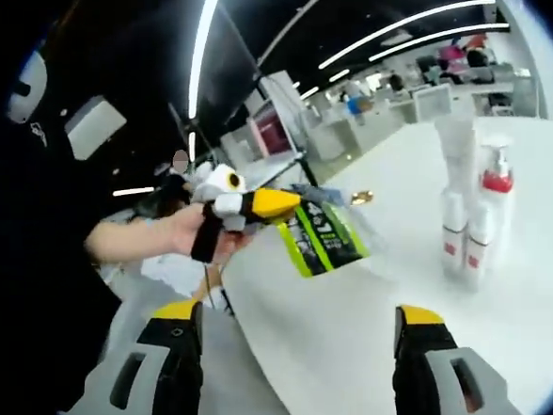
**Question:** Checking: how far is the table at (x=355, y=337) from my camera right now in mm? Format: JSON
**Answer:** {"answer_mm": 189}

**Question:** What distance is point (x=134, y=295) from the camera at in mm? Format: JSON
**Answer:** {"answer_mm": 225}

**Question:** Depth reading at point (x=320, y=134) in mm? Format: JSON
**Answer:** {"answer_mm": 3478}

**Question:** Which is at less depth: point (x=302, y=206) or point (x=144, y=276)? Format: JSON
**Answer:** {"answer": "point (x=302, y=206)"}

**Question:** What's the depth of point (x=272, y=359) in this frame in mm? Format: JSON
**Answer:** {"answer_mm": 217}

